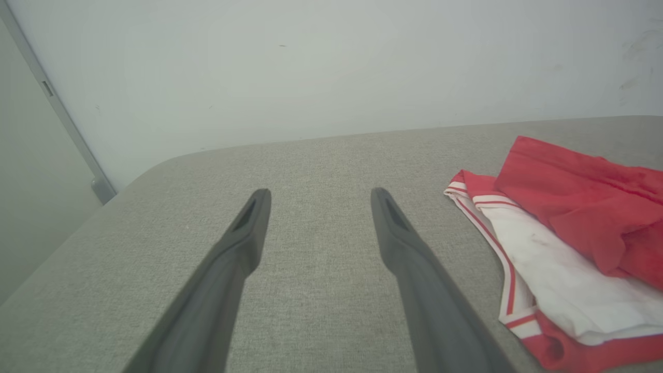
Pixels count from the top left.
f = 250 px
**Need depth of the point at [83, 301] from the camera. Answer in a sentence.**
Seen from the camera, the point at [83, 301] lies at a depth of 23.1 cm.

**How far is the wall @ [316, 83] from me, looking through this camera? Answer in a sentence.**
In this image, the depth of the wall @ [316, 83] is roughly 61.4 cm.

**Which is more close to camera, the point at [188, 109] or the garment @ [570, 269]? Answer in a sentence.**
For the point at [188, 109] versus the garment @ [570, 269], closer to the camera is the garment @ [570, 269].

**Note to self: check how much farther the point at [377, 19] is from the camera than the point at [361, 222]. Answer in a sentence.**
Taking the point at [361, 222] as the reference, the point at [377, 19] is farther away by 27.0 cm.

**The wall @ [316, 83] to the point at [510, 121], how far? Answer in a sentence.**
The segment joining the wall @ [316, 83] and the point at [510, 121] has a length of 52.2 cm.

